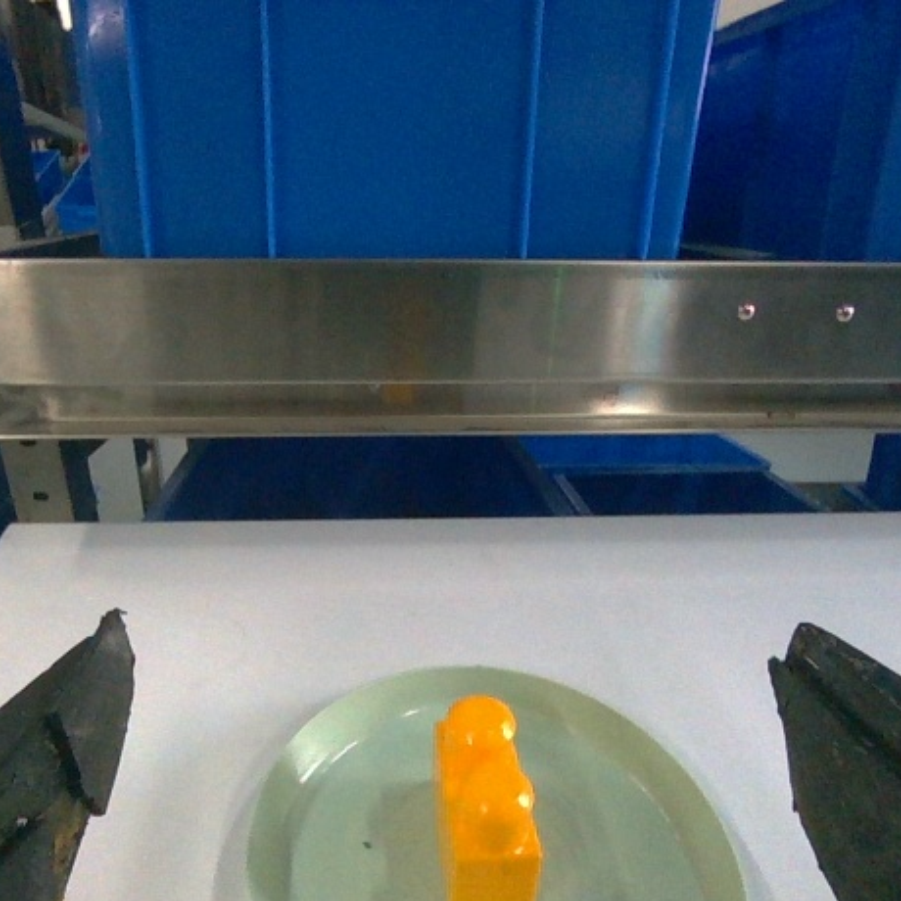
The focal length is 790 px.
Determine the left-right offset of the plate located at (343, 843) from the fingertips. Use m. 0.022 m left
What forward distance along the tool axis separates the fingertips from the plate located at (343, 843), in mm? 119 mm
